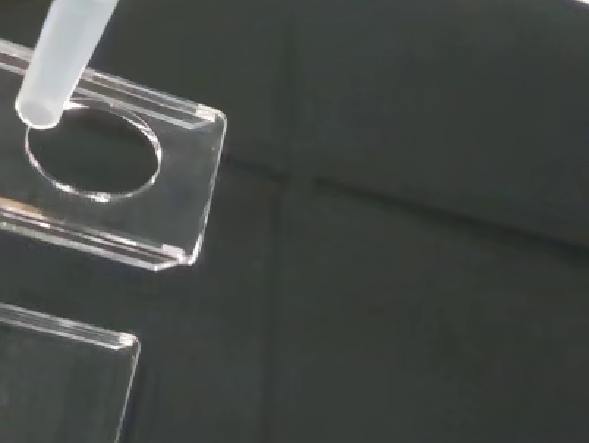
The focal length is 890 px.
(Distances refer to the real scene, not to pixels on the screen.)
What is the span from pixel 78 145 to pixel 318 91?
7.73 inches

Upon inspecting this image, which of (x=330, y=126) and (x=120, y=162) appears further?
(x=330, y=126)

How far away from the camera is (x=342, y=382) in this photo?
0.511 meters

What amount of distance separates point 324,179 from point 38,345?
234mm

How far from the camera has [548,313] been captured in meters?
0.606

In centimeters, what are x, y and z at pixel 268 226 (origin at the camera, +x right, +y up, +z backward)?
(-1.6, -0.3, -56.9)

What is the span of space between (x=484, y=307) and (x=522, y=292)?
0.038 meters

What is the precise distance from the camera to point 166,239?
11.53 inches

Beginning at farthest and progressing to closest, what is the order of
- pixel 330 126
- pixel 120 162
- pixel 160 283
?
pixel 330 126 > pixel 120 162 > pixel 160 283

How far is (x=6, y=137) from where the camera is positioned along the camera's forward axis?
299mm

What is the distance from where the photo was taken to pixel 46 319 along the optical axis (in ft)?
1.550

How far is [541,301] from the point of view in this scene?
61.1 centimetres

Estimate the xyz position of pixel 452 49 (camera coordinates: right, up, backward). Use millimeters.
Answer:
(134, 147, -769)

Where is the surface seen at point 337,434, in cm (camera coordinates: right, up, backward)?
(2.4, -11.7, -48.8)

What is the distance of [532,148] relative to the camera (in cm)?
71.9

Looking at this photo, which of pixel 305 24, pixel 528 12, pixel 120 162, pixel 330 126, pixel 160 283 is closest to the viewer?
pixel 160 283

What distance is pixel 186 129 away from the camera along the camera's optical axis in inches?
12.71

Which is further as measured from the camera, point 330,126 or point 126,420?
point 330,126

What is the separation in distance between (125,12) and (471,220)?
0.950 ft

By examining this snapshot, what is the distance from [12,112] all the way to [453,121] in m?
0.460

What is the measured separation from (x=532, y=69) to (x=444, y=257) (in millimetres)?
269

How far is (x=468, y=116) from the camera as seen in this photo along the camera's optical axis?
28.22 inches

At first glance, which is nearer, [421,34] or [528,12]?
[421,34]
